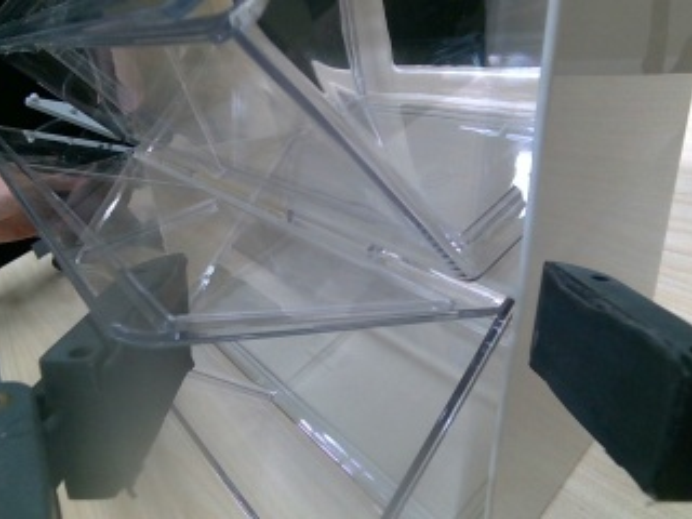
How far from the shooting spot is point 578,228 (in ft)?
0.413

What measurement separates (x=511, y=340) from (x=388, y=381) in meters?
0.157

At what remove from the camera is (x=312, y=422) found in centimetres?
25.8

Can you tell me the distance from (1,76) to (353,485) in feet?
3.952

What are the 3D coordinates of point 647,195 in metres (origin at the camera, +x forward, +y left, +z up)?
(0.161, -0.100, 0.021)

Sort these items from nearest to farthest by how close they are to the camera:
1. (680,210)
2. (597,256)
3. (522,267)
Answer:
(522,267) < (597,256) < (680,210)

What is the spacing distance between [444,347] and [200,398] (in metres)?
0.153

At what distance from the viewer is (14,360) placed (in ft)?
1.220

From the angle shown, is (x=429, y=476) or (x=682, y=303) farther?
(x=682, y=303)

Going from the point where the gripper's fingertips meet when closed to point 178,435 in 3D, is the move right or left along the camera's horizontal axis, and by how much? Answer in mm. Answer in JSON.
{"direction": "left", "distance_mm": 102}

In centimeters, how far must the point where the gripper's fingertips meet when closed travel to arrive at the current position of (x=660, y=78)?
10.9

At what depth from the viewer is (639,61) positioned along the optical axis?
0.411 ft

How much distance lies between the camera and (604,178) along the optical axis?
131 millimetres

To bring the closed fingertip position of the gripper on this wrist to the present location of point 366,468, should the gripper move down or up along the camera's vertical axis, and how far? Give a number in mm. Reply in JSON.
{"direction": "down", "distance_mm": 96}

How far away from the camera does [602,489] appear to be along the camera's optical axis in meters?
0.199

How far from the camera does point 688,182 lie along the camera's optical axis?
1.081 feet

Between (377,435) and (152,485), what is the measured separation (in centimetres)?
12.7

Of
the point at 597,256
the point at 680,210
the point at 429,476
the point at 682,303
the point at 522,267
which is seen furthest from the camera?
the point at 680,210

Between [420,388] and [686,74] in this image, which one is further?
[420,388]

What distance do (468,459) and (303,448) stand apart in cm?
8.3

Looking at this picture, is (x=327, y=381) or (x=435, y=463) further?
(x=327, y=381)

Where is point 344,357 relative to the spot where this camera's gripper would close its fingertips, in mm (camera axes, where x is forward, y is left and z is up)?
(174, 3, -53)

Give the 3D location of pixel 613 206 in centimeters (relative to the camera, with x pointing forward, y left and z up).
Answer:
(14.1, -7.7, 1.5)

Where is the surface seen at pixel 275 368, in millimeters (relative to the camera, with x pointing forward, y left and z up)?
(294, 44, -69)

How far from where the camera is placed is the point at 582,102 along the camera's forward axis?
0.363 feet

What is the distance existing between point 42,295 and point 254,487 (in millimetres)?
334

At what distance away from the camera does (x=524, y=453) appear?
0.152m
